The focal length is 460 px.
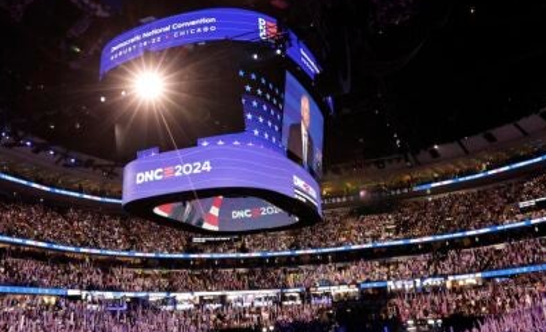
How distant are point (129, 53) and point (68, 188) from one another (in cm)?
2784

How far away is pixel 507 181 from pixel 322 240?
50.6ft

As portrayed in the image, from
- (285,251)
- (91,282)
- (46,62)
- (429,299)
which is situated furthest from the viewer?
(285,251)

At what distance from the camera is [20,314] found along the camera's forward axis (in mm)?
21396

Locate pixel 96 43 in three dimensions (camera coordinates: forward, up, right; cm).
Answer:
(1399, 373, -547)

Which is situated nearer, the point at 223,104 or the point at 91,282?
the point at 223,104

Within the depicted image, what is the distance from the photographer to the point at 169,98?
12118mm

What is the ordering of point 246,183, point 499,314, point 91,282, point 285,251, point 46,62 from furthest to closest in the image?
1. point 285,251
2. point 91,282
3. point 499,314
4. point 46,62
5. point 246,183

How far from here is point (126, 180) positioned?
12313 mm

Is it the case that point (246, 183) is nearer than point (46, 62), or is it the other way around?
point (246, 183)

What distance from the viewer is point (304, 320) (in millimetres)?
28014

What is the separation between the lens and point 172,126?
12032mm

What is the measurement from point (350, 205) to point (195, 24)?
3514 centimetres

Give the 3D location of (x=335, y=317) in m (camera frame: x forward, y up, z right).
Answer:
(28.15, -9.28, 3.68)

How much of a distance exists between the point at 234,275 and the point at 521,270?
21942 mm

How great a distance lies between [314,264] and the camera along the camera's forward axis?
136 ft

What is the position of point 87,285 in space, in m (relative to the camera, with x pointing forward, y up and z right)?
(32.90, -8.93, -13.88)

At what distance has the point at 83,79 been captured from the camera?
17041 mm

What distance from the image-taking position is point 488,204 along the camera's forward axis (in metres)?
37.3

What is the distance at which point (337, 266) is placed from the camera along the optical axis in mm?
39383

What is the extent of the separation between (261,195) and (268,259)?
105 feet

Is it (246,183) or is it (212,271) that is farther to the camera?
(212,271)

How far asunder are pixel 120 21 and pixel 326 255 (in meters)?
31.5
